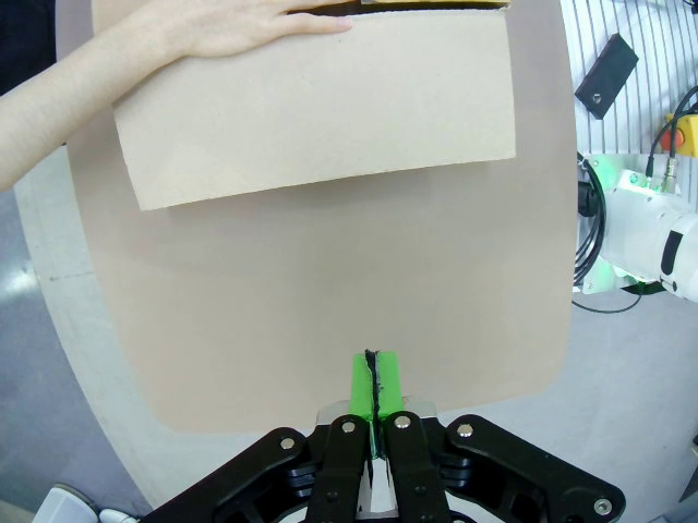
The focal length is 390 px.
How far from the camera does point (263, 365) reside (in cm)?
48.5

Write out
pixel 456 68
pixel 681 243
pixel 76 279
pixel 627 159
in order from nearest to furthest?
pixel 456 68
pixel 681 243
pixel 627 159
pixel 76 279

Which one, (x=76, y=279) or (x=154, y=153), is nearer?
(x=154, y=153)

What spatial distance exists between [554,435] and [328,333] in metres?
1.57

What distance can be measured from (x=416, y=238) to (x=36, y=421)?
2.41 m

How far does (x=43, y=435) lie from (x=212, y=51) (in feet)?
8.22

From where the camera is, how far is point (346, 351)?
18.87 inches

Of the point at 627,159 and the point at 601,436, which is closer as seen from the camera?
the point at 627,159

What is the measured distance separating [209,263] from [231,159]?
171mm

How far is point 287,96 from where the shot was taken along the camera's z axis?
279 millimetres

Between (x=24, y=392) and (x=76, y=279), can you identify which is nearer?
(x=76, y=279)

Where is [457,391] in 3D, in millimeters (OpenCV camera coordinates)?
(141, 155, 509)

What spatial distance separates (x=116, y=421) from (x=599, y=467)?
2533mm

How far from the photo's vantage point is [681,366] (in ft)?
4.74

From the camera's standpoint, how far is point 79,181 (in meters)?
0.39

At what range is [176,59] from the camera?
261 mm

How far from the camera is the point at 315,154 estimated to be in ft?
0.98

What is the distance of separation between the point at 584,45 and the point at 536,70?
0.738ft

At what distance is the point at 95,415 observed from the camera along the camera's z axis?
62.78 inches

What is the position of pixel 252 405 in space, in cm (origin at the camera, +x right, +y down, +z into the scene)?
(-13.9, 17.5, 50.8)

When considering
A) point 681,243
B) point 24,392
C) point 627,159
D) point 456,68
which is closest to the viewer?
point 456,68

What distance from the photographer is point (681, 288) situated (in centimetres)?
39.0

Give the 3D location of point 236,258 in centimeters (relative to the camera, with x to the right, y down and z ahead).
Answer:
(-13.4, -2.2, 43.3)
